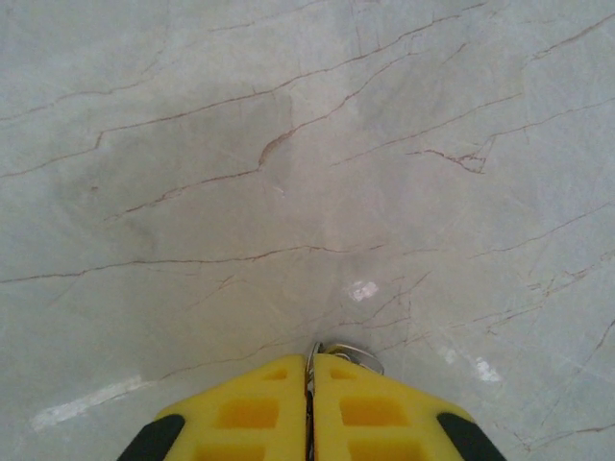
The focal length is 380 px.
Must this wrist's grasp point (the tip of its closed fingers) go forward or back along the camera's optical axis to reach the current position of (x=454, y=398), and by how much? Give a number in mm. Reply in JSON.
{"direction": "forward", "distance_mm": 22}

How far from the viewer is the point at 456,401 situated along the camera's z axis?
0.379 feet

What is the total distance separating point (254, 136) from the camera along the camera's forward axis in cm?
8.5

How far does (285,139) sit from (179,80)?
26 millimetres

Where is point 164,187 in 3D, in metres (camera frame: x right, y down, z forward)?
(-0.031, -0.010, 0.084)

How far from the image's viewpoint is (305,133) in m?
0.087

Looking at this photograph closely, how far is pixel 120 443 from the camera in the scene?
9.7 centimetres

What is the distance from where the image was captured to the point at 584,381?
0.124 metres

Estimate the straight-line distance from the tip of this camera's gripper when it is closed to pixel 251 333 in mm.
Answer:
18

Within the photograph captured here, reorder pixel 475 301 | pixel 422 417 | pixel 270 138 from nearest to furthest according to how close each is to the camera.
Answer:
pixel 422 417, pixel 270 138, pixel 475 301

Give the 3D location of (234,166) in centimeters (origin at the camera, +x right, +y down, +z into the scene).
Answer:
(-1.6, -1.5, 8.6)

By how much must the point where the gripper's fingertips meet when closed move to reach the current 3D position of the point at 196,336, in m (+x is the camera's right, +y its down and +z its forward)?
(-0.028, -0.009, 0.001)

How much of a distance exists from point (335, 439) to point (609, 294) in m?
0.110

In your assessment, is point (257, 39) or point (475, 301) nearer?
point (257, 39)

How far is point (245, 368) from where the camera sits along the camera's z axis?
0.099 m

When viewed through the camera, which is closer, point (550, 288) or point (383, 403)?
point (383, 403)

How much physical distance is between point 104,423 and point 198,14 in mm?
99

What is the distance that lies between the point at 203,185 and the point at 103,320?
0.040 m

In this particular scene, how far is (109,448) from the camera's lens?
97 mm

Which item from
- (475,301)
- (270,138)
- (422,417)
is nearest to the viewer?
(422,417)

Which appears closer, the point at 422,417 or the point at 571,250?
the point at 422,417

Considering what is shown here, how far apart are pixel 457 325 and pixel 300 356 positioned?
0.050 meters

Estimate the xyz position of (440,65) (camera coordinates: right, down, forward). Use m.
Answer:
(0.033, -0.040, 0.090)

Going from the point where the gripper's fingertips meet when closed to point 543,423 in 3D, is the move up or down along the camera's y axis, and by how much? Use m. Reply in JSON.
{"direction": "down", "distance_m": 0.029}

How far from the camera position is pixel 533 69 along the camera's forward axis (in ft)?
0.311

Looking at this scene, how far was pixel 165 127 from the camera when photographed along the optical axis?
81mm

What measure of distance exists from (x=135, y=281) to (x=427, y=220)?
0.243ft
